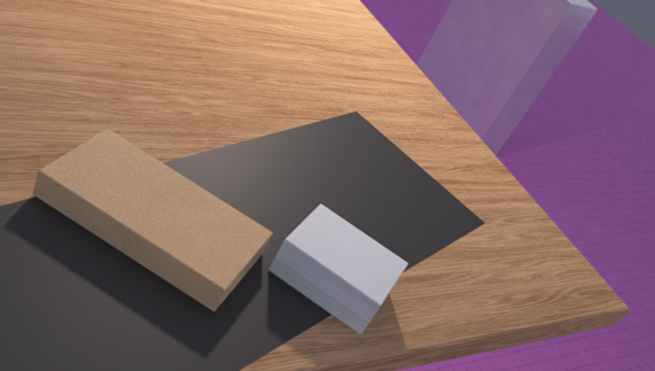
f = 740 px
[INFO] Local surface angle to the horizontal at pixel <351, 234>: 0 deg
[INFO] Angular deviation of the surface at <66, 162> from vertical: 90 deg
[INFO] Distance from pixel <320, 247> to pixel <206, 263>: 10 centimeters
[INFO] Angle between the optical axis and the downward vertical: 57 deg
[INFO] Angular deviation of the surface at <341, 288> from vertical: 0 deg
